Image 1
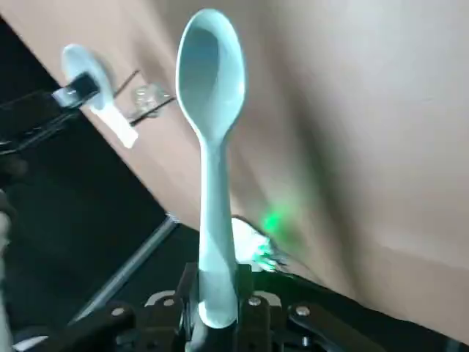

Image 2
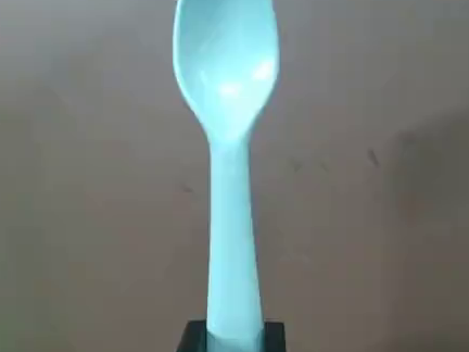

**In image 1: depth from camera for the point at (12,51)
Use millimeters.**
1029 mm

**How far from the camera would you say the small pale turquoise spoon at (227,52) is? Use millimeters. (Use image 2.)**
125 mm

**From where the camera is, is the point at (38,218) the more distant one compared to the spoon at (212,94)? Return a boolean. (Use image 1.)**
True

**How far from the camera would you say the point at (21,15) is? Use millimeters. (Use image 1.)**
843 mm

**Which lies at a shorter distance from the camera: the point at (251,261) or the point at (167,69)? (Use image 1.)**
The point at (167,69)

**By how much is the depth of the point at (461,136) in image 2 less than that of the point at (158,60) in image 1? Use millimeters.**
372 mm

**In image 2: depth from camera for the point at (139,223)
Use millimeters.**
280 mm

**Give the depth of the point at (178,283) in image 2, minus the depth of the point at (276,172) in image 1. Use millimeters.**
-317 mm

